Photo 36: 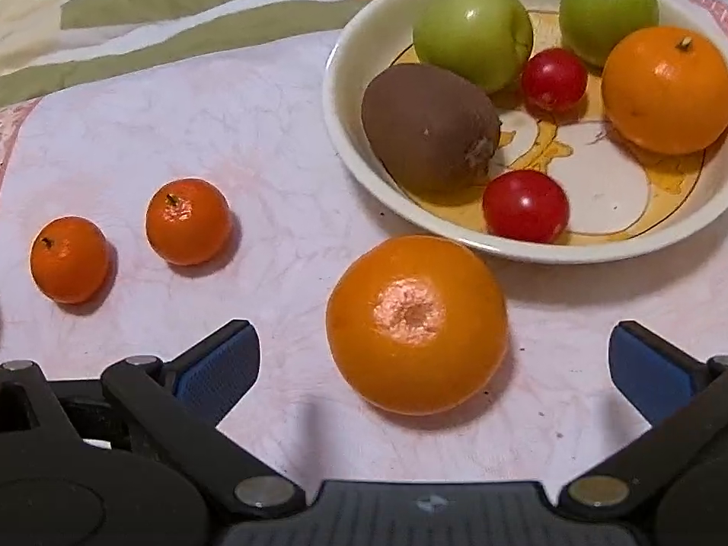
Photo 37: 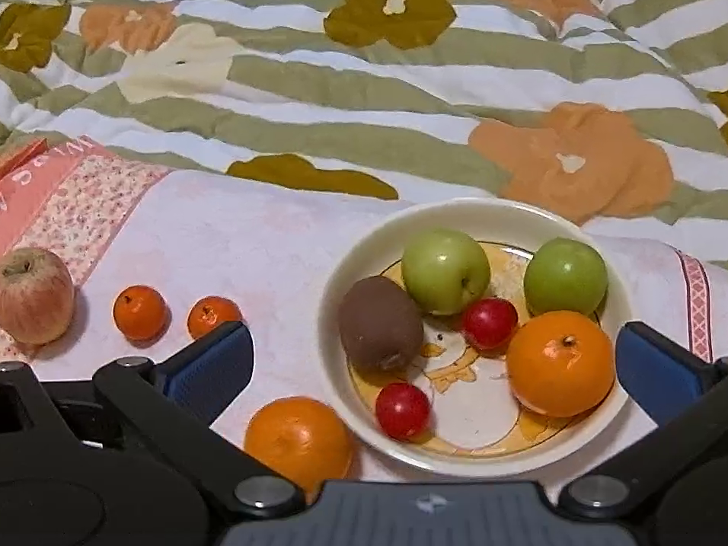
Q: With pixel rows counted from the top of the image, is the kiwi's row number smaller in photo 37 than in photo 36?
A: No
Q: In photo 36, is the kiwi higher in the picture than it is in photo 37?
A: Yes
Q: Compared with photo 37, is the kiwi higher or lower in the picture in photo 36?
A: Higher
